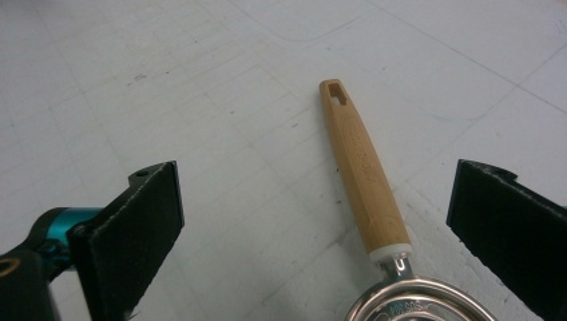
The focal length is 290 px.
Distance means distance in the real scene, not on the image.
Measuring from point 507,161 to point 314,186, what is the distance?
0.371 feet

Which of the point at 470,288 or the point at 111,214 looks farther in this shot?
the point at 470,288

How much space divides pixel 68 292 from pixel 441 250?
0.174 meters

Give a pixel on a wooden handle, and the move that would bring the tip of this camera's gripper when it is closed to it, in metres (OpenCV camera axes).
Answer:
[364,174], offset (0.033, 0.001, 0.037)

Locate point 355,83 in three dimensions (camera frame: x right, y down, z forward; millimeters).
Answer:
(51, -54, 205)

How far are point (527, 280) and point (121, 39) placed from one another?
0.293 meters

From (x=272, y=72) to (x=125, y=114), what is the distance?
0.105 meters

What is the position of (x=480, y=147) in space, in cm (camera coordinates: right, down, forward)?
(11.8, -0.7, 17.2)

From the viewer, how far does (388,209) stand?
0.137 metres

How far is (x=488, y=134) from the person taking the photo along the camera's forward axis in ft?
0.583

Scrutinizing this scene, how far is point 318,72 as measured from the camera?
21.1 cm

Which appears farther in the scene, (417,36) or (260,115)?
(417,36)

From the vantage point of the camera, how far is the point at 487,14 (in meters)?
0.250

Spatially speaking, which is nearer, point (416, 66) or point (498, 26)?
point (416, 66)

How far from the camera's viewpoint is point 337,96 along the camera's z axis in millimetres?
193

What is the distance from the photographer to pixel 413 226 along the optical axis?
147mm

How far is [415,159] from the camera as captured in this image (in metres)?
0.168

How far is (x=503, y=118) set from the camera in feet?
0.606
